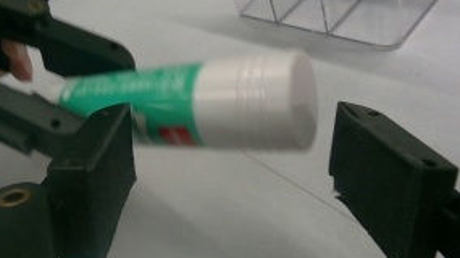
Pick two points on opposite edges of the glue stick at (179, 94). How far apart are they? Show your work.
True size ≈ 2.4 cm
Endpoints: (179, 66), (179, 144)
Apparent size = 144 - 66 = 78 px
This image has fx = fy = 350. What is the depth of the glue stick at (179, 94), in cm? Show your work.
Distance from the camera = focal length × true size / apparent size = 350 × 2.4 / 78 = 10.8 cm
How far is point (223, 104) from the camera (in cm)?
10.0
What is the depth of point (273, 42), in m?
0.245
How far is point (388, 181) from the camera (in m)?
0.073
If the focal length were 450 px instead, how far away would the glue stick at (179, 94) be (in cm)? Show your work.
Distance from the camera = focal length × true size / apparent size = 450 × 2.4 / 78 = 13.8 cm
